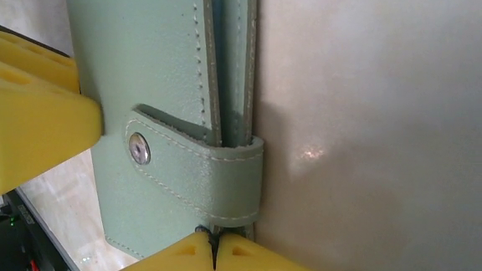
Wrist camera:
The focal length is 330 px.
[request] Turn this picture through a half turn: is the card holder at (162, 23) then on the left or right of it?
[reply] right
[request] Measured horizontally, which side edge of the photo is a shorter distance from the card holder at (162, 23): left or right?
[reply] left
